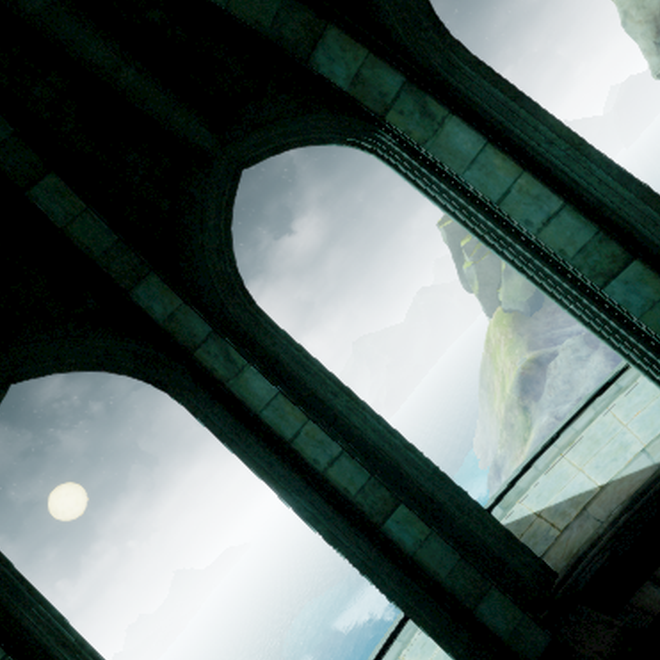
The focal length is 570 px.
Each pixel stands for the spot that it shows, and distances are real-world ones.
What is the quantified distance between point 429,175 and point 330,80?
1388 mm

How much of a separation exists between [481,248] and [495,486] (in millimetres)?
32172

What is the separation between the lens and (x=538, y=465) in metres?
9.34

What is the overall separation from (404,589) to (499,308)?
71369mm

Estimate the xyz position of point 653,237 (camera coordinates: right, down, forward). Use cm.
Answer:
(290, -82, 516)

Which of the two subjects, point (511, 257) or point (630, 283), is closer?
point (630, 283)

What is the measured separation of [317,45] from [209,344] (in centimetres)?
307

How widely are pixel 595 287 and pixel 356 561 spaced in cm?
360

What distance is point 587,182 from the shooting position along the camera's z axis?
5274 millimetres

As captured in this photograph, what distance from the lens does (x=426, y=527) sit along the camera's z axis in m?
5.72

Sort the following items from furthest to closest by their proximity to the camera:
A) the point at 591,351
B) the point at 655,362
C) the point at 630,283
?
the point at 591,351
the point at 655,362
the point at 630,283

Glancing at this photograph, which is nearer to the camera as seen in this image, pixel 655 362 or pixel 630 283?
pixel 630 283

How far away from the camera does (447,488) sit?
6143mm

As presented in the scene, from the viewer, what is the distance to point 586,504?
690 centimetres

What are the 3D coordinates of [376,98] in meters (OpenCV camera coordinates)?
(0.44, -2.19, 5.47)

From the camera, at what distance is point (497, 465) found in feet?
185

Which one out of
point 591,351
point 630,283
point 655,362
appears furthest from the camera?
point 591,351

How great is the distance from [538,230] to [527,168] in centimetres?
58

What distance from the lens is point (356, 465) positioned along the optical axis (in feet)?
19.1

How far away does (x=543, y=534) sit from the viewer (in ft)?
23.8

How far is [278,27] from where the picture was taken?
5.30 meters

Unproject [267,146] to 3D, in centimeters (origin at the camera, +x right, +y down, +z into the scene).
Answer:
(-70, -204, 641)
